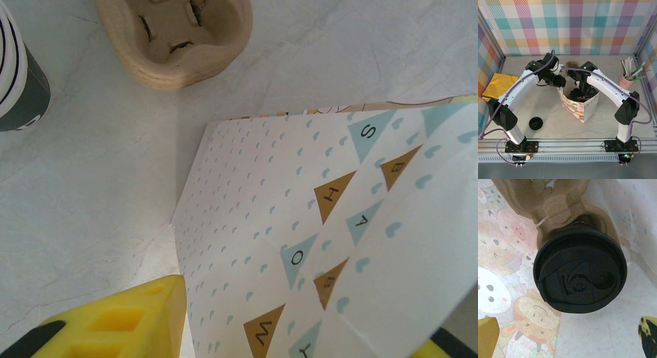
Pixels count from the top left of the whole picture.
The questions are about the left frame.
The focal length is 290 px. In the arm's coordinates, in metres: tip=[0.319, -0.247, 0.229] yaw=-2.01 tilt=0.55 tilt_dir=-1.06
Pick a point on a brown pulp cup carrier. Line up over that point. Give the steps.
Brown pulp cup carrier: at (175, 36)
Spot straight below the gripper: (164, 212)
Offset right in the picture ~ 0.006 m
Offset up in the picture ~ 0.153 m
Picture right, in the arm's axes = (cos(yaw), sin(yaw)) = (cos(-2.01), sin(-2.01)) = (-0.425, -0.905)
Picture up, in the arm's axes = (-sin(yaw), cos(yaw)) = (0.905, -0.425)
Move = offset right * picture right + offset up * picture up = 0.006 * (-0.425, -0.905) + 0.153 * (0.905, -0.425) = (0.136, -0.070) m
New position = tip + move = (0.319, -0.247) + (0.136, -0.070) = (0.455, -0.317) m
Length of the move = sqrt(0.136**2 + (-0.070)**2) = 0.153 m
Lined up to begin with (within 0.02 m)? 0.153 >= 0.02, so no
